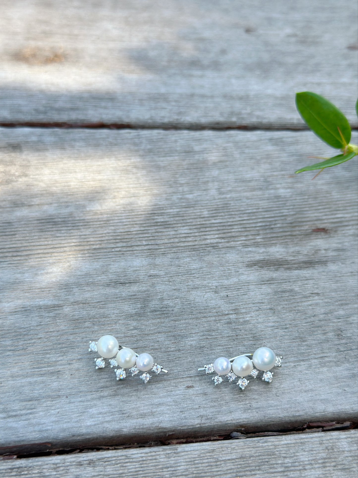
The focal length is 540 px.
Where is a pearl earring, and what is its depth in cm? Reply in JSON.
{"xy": [244, 367], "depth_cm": 15.1}
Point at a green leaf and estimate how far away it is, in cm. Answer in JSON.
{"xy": [328, 162], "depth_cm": 14.9}
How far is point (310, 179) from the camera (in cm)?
19.1
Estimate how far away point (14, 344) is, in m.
0.152
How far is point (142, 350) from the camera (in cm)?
15.6
